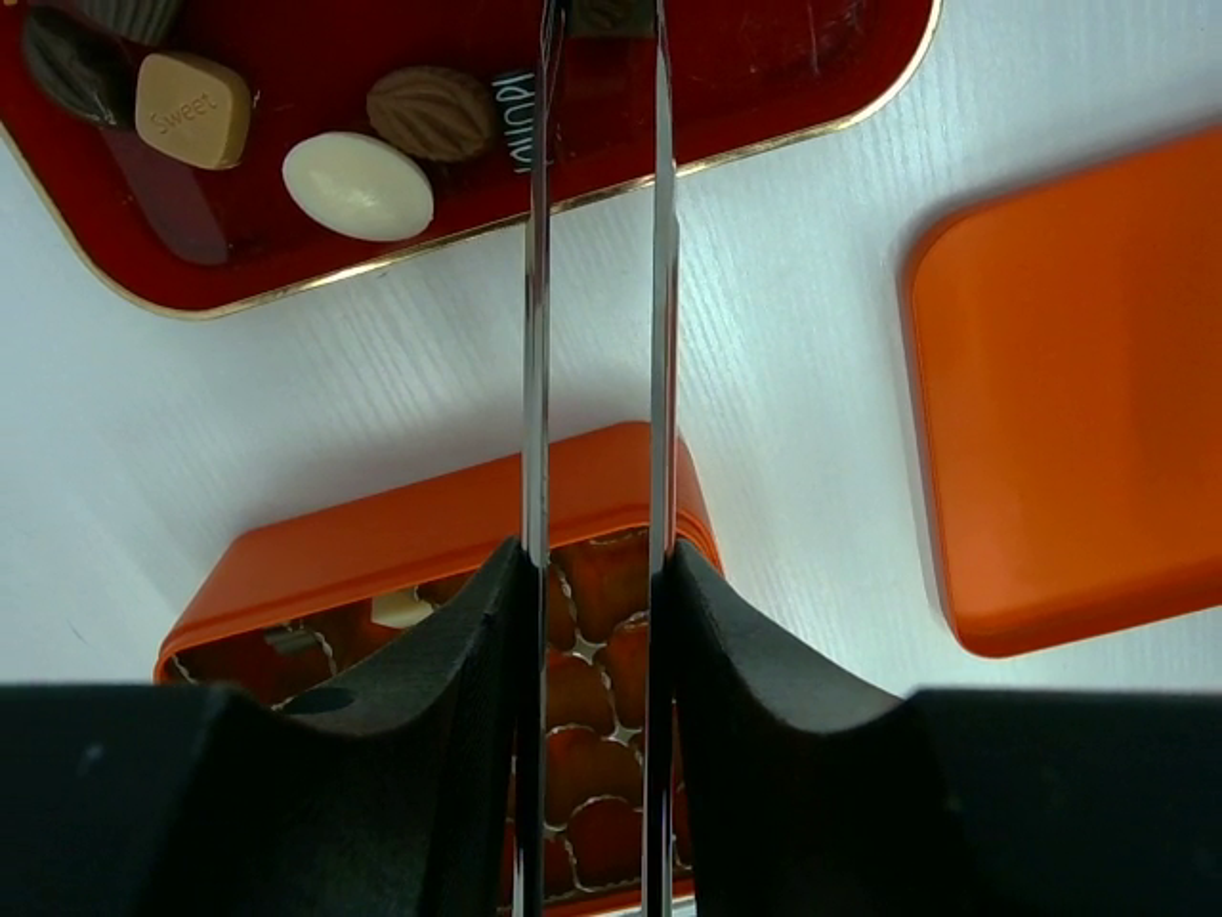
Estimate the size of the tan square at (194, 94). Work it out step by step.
True size ≈ 2.7 cm
Edges: (181, 161), (202, 58)
Size in pixels = √((202 - 181)² + (161 - 58)²) = 105 px
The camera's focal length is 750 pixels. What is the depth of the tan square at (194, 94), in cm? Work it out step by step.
Distance from the camera = focal length × true size / size in pixels = 750 × 2.7 / 105 = 19.3 cm
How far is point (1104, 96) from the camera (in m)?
0.213
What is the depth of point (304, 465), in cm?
26.4
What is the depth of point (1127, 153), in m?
0.221
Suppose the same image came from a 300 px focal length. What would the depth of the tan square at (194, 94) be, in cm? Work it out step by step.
Distance from the camera = focal length × true size / size in pixels = 300 × 2.7 / 105 = 7.7 cm
